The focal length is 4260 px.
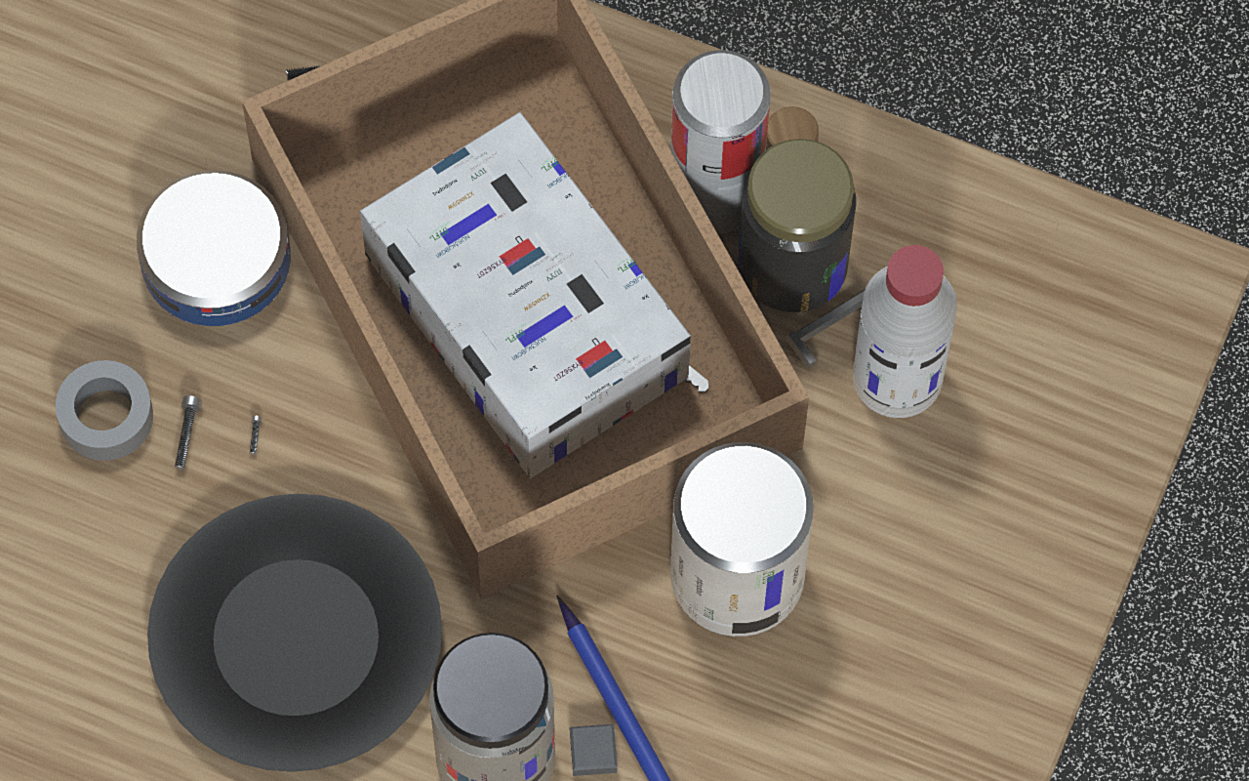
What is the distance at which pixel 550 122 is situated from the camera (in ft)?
8.057

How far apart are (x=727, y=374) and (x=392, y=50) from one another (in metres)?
0.262

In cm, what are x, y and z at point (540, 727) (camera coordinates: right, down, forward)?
(-4.4, 17.4, 220.6)

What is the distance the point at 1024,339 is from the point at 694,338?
186mm

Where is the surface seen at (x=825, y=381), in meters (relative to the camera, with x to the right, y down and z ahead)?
(0.113, -0.005, 2.398)

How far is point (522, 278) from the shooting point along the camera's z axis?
7.702 feet

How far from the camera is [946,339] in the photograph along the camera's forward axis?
7.584 feet

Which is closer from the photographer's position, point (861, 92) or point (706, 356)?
point (706, 356)

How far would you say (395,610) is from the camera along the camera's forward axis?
2334mm

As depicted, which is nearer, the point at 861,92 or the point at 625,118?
the point at 625,118

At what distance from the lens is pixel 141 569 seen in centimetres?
235.2

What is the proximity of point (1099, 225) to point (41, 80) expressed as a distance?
0.615 metres

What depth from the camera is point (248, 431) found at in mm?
2384

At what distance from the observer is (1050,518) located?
7.766ft

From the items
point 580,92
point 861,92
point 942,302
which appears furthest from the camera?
point 861,92

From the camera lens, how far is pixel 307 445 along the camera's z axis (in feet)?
7.812

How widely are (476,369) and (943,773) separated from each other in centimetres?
33.5
